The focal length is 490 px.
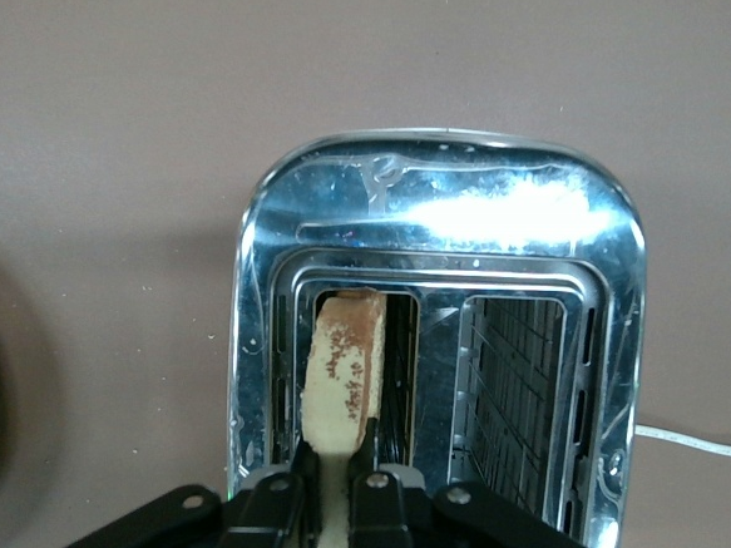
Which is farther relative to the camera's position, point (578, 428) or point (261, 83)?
point (261, 83)

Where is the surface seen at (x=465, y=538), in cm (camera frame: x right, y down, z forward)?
(2.1, 5.6, 10.2)

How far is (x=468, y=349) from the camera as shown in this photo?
0.284 m

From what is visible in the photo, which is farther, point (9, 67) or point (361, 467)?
point (9, 67)

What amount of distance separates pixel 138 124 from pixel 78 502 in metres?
0.290

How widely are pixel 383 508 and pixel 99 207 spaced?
0.323 m

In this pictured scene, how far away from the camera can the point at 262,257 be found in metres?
0.169

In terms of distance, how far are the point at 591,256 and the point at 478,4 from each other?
0.235 m

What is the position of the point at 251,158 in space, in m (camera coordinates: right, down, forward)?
(-0.080, -0.081, 0.339)

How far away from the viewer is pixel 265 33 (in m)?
0.326

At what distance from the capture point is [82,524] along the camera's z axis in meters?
0.379

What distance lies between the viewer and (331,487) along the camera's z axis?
13.2cm

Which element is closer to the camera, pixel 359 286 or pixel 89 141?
pixel 359 286

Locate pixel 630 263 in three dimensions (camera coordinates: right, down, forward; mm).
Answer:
(93, -4, 168)

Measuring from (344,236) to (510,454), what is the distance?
136 mm

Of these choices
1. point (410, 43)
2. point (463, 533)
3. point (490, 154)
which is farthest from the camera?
point (410, 43)

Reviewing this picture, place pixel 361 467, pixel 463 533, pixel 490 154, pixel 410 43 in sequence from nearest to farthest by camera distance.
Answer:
1. pixel 463 533
2. pixel 361 467
3. pixel 490 154
4. pixel 410 43

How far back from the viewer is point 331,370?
0.134m

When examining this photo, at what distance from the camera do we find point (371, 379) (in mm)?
142

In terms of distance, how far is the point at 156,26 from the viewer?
327 millimetres

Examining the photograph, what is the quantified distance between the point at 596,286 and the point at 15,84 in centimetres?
38.6

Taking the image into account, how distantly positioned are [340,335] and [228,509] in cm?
5.1

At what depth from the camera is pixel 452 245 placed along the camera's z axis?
0.545 ft
